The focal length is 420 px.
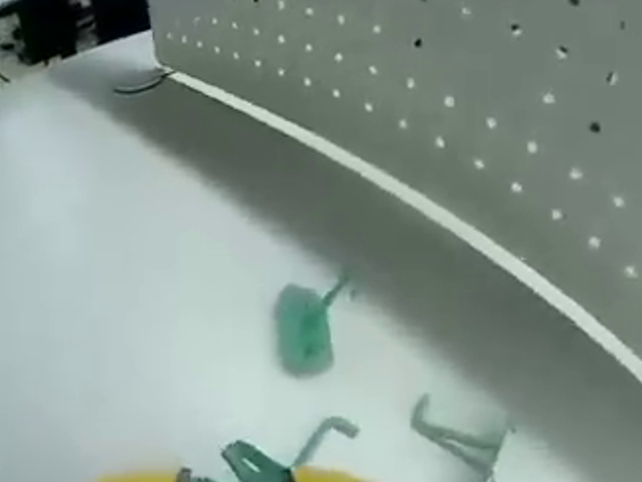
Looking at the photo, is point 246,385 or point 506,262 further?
point 506,262

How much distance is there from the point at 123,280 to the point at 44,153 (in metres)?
0.177

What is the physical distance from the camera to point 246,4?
272 millimetres

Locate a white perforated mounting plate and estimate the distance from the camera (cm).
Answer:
(502,2), 16.2 cm

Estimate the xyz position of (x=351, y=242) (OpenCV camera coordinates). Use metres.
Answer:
(0.017, 0.001, 0.237)

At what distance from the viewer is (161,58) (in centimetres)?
38.9

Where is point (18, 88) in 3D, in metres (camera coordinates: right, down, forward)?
(-0.362, -0.203, 0.397)

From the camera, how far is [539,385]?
0.180m

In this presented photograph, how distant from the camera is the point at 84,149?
29.1 centimetres

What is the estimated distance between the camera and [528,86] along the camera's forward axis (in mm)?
177

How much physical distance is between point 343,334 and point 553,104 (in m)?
0.151

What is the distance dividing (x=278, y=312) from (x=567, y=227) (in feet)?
0.519

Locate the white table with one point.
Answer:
(6, 320)

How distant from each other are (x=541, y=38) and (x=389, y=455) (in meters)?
0.192

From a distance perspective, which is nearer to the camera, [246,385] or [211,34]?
[246,385]

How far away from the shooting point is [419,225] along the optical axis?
0.832 feet

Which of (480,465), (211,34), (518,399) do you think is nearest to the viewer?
(480,465)

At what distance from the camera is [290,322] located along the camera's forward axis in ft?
0.625

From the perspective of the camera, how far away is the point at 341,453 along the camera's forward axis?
15.1cm

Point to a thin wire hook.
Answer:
(458, 439)
